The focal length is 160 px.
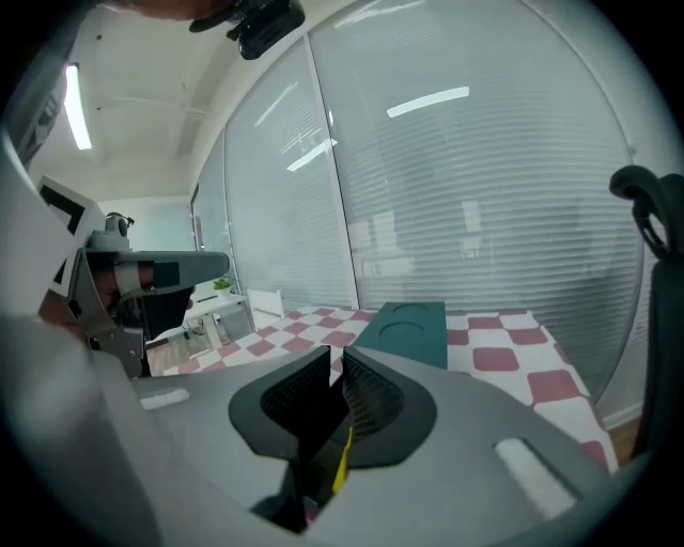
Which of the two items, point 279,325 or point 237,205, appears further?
point 237,205

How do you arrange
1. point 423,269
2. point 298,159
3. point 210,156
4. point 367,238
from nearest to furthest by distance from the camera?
point 423,269 < point 367,238 < point 298,159 < point 210,156

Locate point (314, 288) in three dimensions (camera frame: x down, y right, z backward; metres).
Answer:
(0.077, -0.122, -0.703)

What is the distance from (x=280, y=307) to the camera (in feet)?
2.211

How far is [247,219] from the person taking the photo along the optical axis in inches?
35.97

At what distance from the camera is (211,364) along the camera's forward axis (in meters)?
0.304

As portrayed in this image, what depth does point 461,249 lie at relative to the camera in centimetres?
37.6

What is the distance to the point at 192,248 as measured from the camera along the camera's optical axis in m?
2.182

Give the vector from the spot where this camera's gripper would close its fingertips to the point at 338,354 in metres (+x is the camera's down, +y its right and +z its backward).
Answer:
(0.129, -0.002, -0.226)

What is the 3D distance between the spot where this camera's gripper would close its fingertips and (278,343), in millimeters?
371

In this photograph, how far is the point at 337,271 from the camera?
0.617 m

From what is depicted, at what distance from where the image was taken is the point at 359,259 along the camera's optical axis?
0.555 m

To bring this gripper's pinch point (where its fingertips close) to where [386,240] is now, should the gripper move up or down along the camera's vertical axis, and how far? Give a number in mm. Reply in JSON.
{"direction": "up", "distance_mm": 149}

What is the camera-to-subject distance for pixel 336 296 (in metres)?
0.647

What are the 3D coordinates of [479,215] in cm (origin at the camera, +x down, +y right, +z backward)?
(-14.6, 35.4, -33.1)

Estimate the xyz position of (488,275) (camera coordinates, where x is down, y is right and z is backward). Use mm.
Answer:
(9, 391, -344)

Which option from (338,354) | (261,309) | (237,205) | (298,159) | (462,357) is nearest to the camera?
(462,357)

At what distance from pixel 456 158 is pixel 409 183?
0.149 m

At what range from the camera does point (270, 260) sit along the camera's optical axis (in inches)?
33.30

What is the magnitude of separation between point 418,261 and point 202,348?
1.749 metres

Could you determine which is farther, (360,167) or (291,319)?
(291,319)

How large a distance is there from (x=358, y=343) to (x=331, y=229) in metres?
0.437

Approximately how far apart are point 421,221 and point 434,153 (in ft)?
0.658

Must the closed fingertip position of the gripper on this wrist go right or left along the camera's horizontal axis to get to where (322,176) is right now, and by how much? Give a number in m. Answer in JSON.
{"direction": "left", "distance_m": 0.070}

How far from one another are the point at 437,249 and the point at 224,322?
2411mm

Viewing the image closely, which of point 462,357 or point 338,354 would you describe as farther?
point 338,354

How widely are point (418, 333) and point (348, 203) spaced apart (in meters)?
0.454
